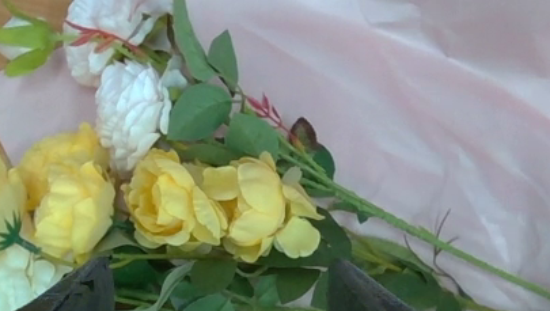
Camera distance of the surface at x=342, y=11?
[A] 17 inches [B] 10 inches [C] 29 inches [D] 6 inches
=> [A] 17 inches
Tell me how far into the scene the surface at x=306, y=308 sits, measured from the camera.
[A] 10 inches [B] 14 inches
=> [B] 14 inches
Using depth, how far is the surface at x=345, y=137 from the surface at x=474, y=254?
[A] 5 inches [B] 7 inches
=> [A] 5 inches
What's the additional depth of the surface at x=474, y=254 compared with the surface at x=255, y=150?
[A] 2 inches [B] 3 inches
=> [B] 3 inches
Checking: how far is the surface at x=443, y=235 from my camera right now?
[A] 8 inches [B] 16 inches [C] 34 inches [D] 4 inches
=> [B] 16 inches
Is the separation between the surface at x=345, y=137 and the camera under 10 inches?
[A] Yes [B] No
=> [B] No
